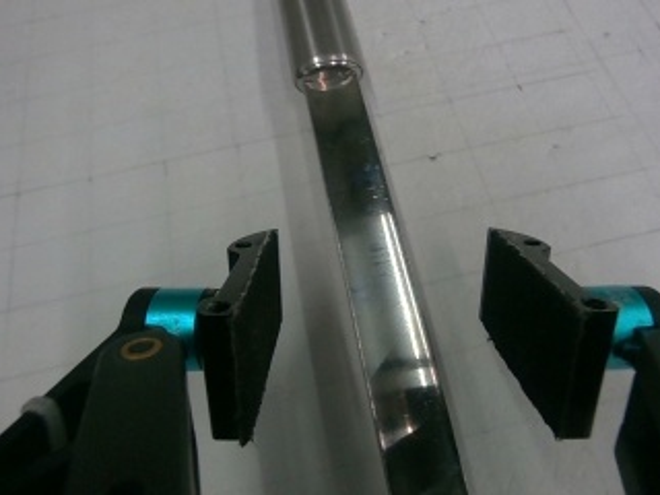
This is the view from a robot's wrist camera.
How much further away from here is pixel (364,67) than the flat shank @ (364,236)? Roughly 29 mm.
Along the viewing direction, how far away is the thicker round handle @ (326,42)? It's roughly 149 mm from the lens.
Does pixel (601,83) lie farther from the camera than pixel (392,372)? Yes
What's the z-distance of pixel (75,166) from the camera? It's roughly 148 mm from the lens.
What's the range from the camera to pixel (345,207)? That's 128 mm.
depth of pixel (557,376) Maybe 72 mm.
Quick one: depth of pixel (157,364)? The depth is 64 mm.
